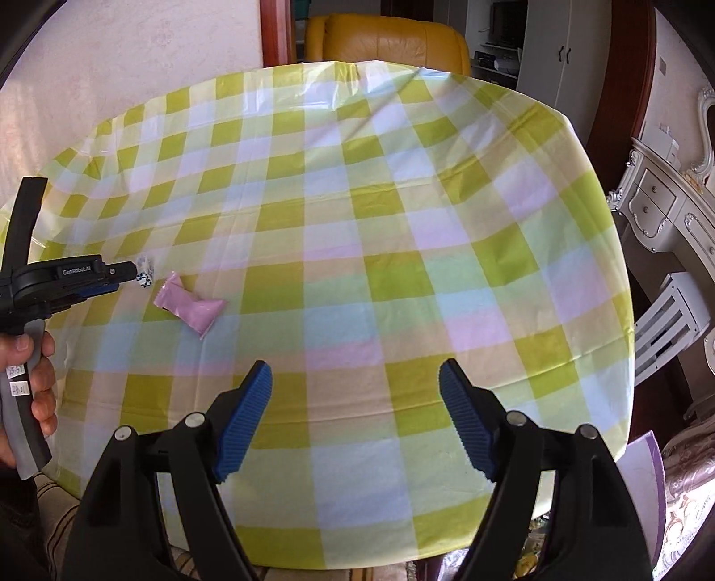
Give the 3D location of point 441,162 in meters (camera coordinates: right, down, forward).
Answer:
(0.112, -0.174, 0.321)

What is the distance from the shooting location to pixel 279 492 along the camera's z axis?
13.8cm

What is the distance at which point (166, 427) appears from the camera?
6.16 inches

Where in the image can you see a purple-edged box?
[644,473]

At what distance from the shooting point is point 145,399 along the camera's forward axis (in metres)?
0.168

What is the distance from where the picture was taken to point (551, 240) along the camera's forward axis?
214mm

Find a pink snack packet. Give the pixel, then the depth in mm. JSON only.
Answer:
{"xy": [188, 307], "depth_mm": 210}

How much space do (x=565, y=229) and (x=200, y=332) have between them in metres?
0.346

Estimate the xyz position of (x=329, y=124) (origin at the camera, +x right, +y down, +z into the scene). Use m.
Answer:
(-0.045, -0.284, 0.397)

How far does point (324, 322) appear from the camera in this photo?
22.1 centimetres

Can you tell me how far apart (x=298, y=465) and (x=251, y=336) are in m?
0.108

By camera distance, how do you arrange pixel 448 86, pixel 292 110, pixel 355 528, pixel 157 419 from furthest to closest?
pixel 292 110 → pixel 448 86 → pixel 157 419 → pixel 355 528

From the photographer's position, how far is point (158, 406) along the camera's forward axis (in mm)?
166

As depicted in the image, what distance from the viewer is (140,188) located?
14.19 inches

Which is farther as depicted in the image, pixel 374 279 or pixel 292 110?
pixel 292 110

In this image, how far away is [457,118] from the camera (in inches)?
12.78

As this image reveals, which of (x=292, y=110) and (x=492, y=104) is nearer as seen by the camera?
(x=492, y=104)

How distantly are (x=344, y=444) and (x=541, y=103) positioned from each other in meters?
0.392

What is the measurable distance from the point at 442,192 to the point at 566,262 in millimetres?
169
